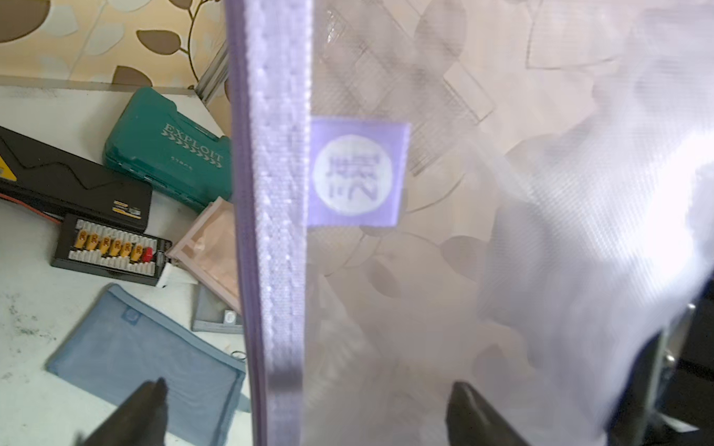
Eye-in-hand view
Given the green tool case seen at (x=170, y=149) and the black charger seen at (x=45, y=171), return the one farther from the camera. the green tool case
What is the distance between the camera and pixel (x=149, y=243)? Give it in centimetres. 46.9 cm
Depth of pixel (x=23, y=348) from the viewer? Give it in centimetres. 32.4 cm
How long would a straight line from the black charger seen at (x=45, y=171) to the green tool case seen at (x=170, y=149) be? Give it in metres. 0.181 m
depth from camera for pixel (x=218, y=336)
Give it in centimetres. 50.0 cm
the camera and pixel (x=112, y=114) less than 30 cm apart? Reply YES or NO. NO
